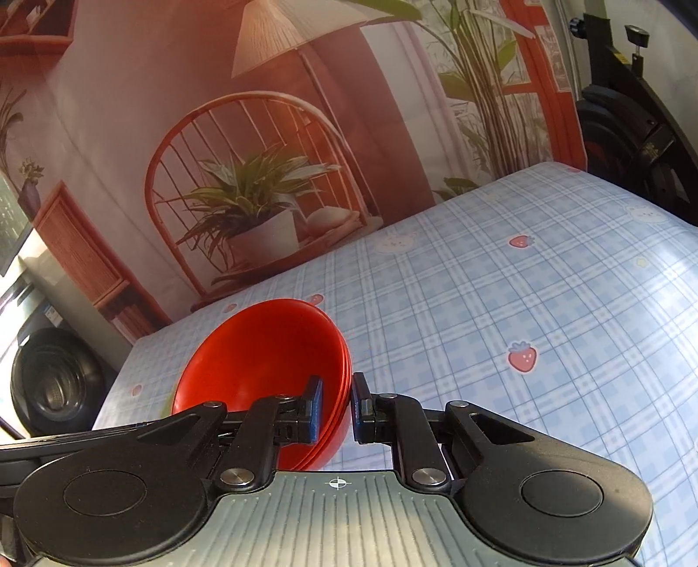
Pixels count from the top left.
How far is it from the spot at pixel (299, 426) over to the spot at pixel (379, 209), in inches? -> 22.9 inches
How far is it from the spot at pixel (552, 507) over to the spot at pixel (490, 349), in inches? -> 9.3 inches
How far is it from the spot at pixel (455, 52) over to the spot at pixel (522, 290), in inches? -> 17.7 inches
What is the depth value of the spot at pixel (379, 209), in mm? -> 620 millimeters
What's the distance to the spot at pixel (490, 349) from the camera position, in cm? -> 25.5 centimeters
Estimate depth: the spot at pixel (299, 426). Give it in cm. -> 9.2 centimeters
